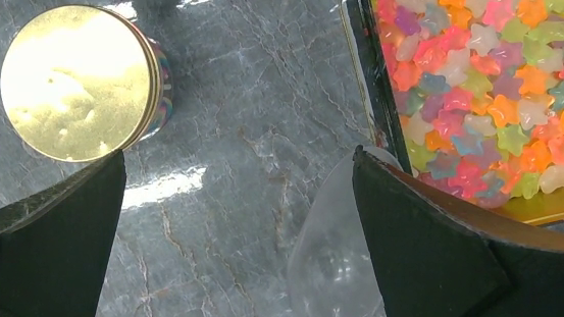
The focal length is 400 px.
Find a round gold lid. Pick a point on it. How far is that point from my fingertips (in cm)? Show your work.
Where the fingertips would meet: pixel (238, 164), depth ≈ 14.9 cm
Round gold lid: pixel (77, 87), depth ≈ 20.4 cm
Forward = object depth - fingertip depth = 20.4 - 14.9 = 5.5 cm
Right of the fingertips ≈ -8.4 cm
Down from the fingertips ≈ -3.2 cm
Straight-line distance = √(forward² + right² + down²) = √(5.5² + (-8.4)² + (-3.2)²) = 10.5 cm
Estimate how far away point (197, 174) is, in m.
0.279
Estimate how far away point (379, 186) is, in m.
0.121
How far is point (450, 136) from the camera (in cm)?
26.0
